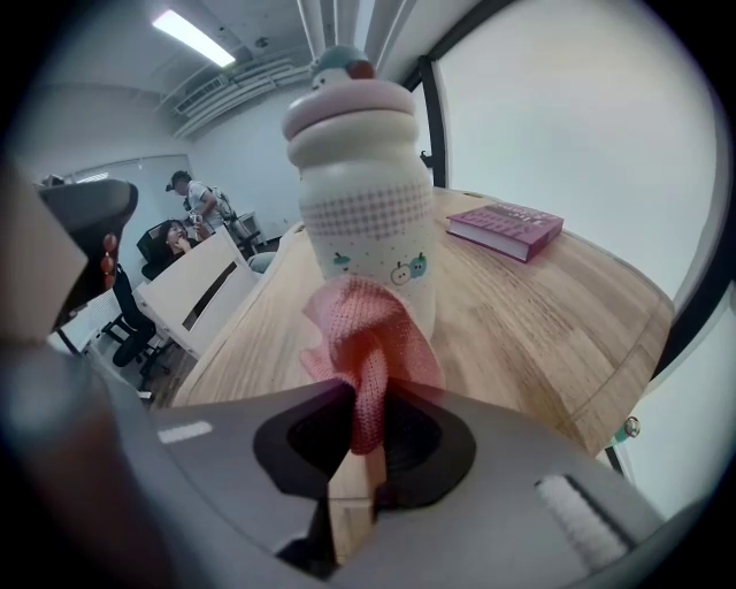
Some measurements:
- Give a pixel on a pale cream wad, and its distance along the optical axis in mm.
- The camera can't see the pale cream wad from here.
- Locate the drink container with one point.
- column 361, row 207
